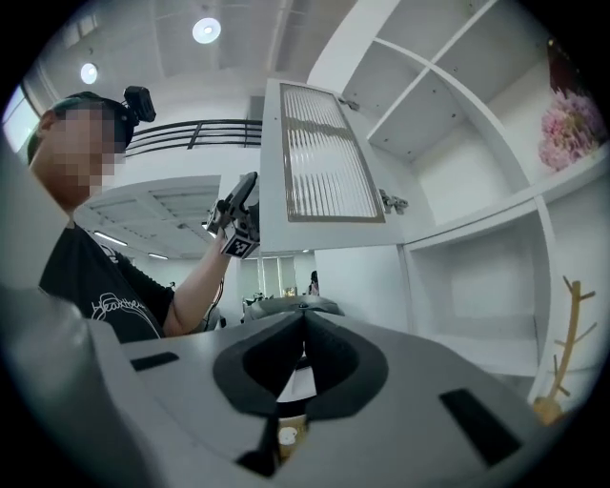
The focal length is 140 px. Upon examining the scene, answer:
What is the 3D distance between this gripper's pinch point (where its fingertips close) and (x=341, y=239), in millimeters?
164

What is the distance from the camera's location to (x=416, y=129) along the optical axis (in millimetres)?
293

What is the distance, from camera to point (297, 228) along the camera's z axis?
0.751 ft

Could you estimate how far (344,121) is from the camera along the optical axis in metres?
0.358

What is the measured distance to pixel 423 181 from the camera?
40.6 cm

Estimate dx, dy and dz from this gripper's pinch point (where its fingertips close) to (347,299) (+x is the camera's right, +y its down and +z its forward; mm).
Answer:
(298, 347, 820)

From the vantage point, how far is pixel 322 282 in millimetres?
1313

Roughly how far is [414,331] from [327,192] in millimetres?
358

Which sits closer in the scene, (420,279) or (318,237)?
(318,237)

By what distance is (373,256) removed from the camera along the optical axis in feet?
2.307

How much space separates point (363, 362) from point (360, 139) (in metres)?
0.479

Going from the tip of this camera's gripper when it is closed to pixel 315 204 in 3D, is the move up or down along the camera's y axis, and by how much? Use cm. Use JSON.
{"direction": "up", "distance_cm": 11.9}

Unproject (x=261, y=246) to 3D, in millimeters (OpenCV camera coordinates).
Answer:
(-63, 7, 204)

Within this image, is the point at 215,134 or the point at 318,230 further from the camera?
the point at 215,134

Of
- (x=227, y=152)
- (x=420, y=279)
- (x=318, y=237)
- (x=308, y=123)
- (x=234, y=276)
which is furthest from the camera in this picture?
(x=227, y=152)

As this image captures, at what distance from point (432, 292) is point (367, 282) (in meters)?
0.480

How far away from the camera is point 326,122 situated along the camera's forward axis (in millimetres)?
333

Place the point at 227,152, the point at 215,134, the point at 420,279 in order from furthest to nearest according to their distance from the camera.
1. the point at 215,134
2. the point at 227,152
3. the point at 420,279

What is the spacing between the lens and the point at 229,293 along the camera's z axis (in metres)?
1.113

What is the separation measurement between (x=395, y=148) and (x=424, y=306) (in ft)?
1.546

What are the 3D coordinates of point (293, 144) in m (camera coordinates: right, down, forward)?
(-0.026, -0.212, 0.277)

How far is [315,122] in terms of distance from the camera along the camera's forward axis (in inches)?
12.59

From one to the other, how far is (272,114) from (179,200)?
108.15 inches

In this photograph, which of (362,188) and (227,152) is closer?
(362,188)

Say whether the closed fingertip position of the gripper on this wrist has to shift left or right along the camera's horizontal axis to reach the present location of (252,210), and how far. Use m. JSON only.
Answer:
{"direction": "left", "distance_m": 0.106}

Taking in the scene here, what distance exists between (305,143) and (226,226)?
0.255 metres

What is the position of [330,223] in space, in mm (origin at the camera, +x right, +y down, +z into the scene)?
(44, -32, 248)
